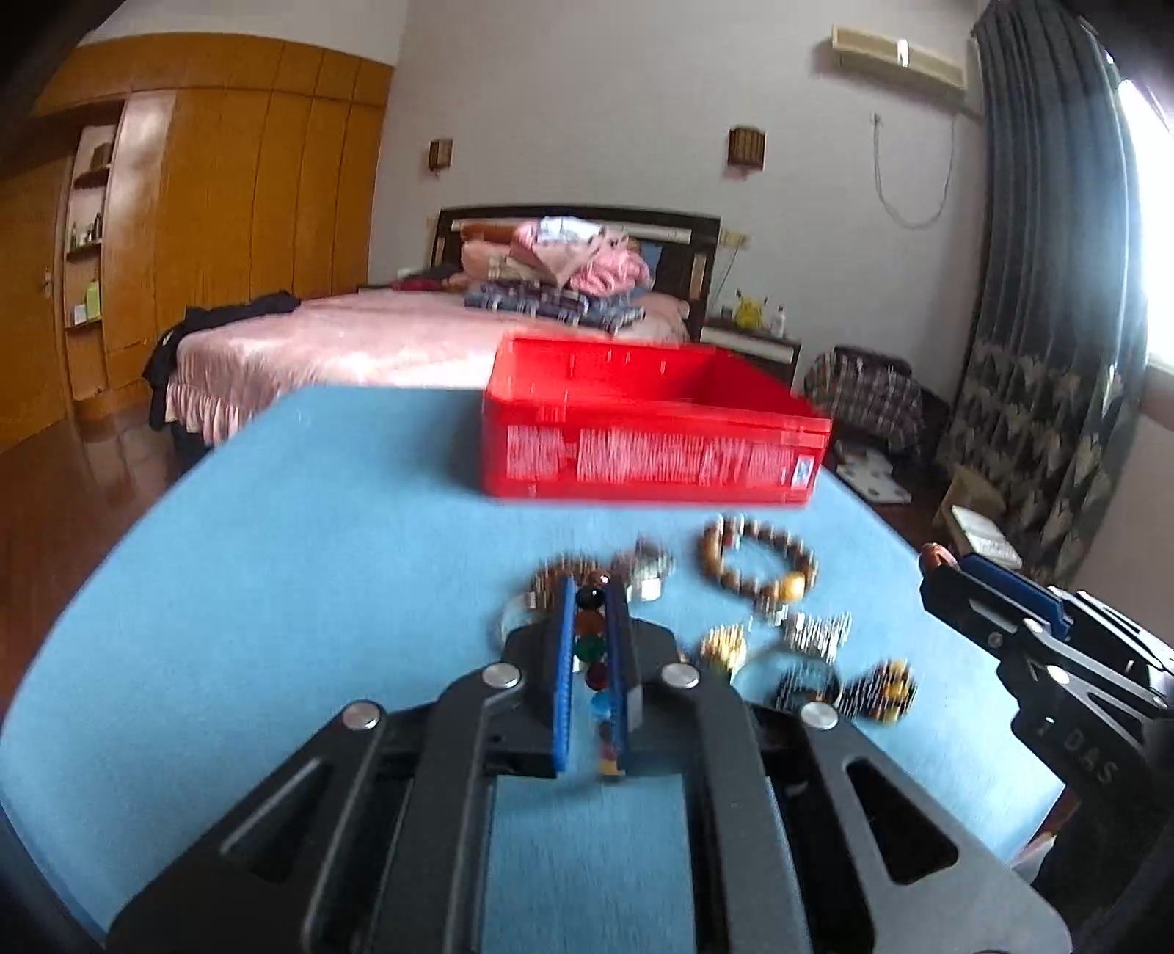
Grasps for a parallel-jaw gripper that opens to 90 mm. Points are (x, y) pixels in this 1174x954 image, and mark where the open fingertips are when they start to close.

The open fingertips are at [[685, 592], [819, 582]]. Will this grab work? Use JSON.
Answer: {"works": false, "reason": "slips"}

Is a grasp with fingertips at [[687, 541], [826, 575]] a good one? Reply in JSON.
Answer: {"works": true}

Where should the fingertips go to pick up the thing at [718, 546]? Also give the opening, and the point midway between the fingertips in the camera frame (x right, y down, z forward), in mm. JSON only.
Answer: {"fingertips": [[688, 544], [825, 574]], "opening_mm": 87, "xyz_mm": [98, 46, 249]}

